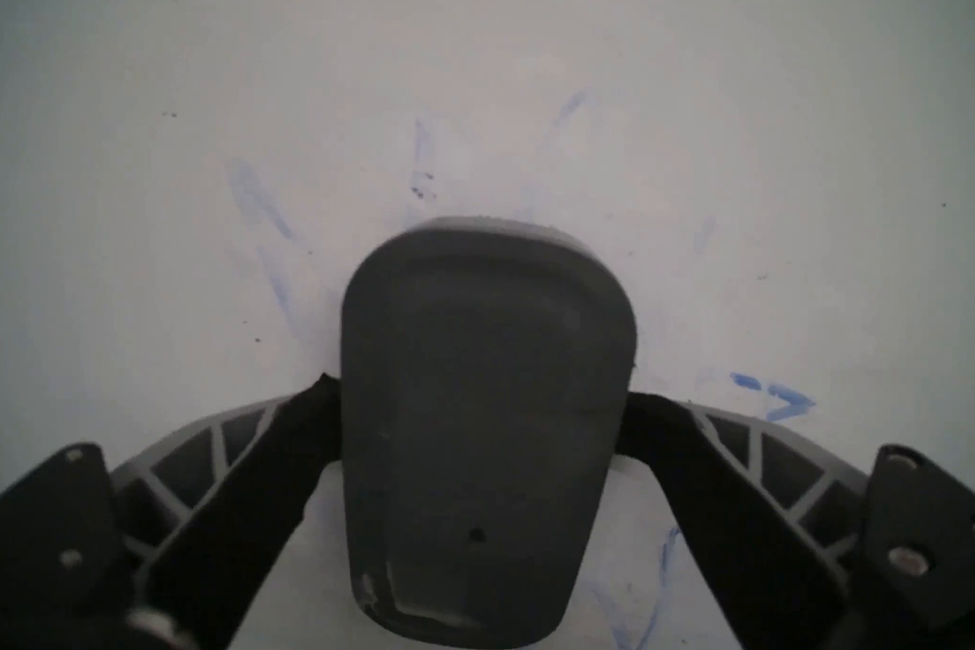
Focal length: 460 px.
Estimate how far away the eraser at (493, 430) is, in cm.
9.7
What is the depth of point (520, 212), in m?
0.10
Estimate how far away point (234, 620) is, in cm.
6.8
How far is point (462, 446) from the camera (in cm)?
9.4
